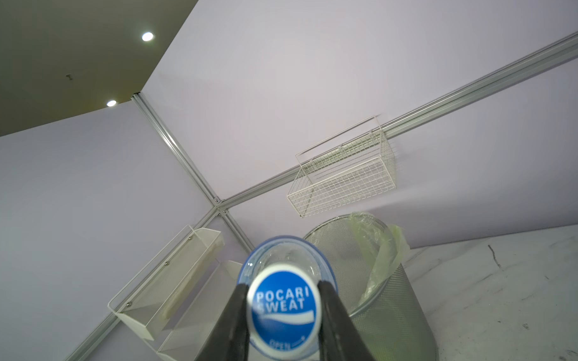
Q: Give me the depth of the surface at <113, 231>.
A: approximately 667 mm
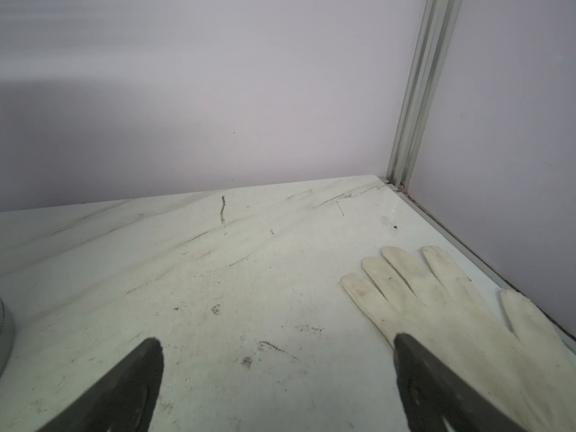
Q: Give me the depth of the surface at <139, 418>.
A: approximately 80 mm
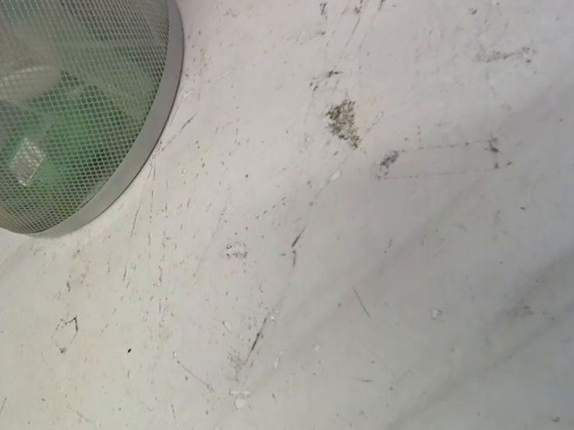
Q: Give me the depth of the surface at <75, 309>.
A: approximately 332 mm
